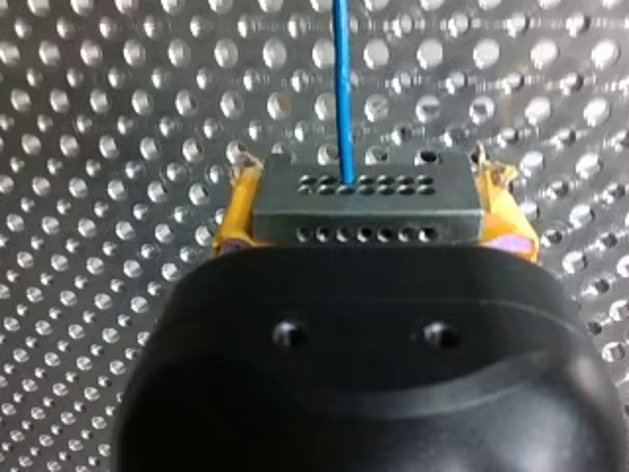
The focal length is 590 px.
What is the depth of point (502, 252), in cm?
8.8
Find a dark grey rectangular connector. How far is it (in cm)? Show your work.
Position in the image: (409, 203)
Edge pixels: (256, 198), (478, 198)
Size in the image = 478 − 256 = 222 px
Physical size ≈ 4.2 cm
Distance = focal length × physical size ÷ size in the image = 590 × 4.2 ÷ 222 = 11.2 cm
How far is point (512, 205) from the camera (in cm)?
12.2
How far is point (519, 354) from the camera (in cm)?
7.0
